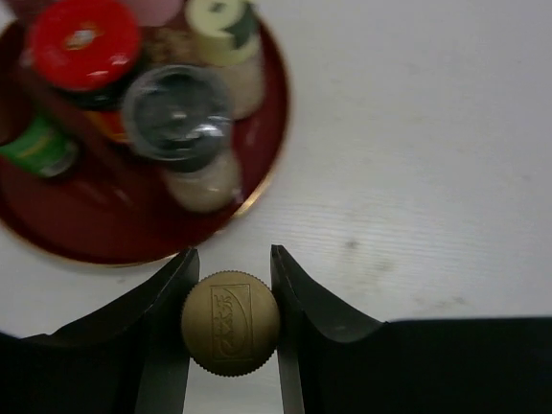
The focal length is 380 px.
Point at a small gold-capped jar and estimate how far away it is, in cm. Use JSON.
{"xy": [231, 312], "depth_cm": 9.5}
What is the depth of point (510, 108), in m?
0.355
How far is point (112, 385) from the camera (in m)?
0.055
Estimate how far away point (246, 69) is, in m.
0.291
